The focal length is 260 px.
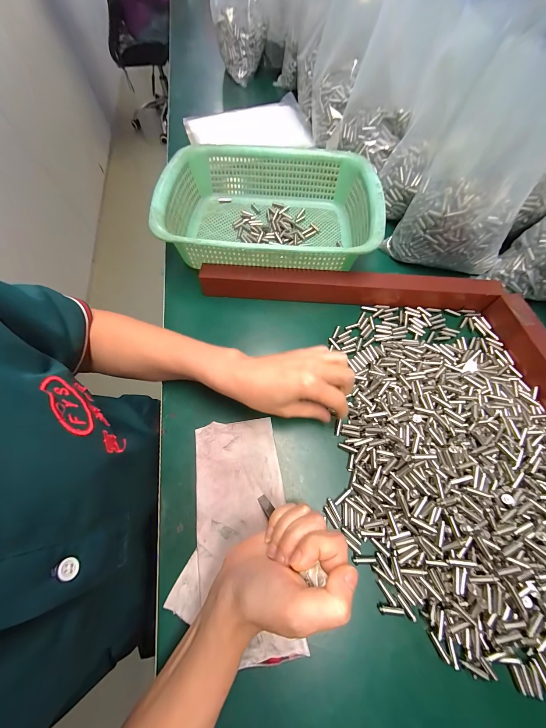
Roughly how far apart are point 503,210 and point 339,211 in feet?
0.720

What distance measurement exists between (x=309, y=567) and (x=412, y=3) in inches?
24.75

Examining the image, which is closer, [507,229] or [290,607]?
[290,607]

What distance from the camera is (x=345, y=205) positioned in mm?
431

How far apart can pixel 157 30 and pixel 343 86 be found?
5.501 ft

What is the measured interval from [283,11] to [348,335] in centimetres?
78.4

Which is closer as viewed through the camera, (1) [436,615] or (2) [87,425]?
(2) [87,425]

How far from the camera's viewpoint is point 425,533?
234 mm

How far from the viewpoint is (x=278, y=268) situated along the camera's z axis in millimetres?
351

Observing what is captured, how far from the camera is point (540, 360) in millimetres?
306

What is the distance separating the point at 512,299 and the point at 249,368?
35.0 cm

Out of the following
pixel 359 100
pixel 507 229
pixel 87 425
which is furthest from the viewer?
pixel 359 100

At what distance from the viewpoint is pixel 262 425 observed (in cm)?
29.1

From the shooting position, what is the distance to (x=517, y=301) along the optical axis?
0.331m

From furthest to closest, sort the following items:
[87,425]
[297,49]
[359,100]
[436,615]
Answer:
1. [297,49]
2. [359,100]
3. [436,615]
4. [87,425]

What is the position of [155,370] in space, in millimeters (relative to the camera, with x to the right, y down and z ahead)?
(-126, 7, 279)

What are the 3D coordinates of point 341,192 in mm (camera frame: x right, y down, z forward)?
(114, -285, 429)

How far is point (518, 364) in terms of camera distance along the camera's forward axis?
32.5 cm

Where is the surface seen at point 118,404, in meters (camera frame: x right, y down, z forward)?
(-0.186, 0.049, 0.313)

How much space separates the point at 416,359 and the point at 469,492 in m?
0.149

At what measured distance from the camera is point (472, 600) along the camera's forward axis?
217mm

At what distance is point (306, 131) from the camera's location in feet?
1.921

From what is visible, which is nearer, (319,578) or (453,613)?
(319,578)
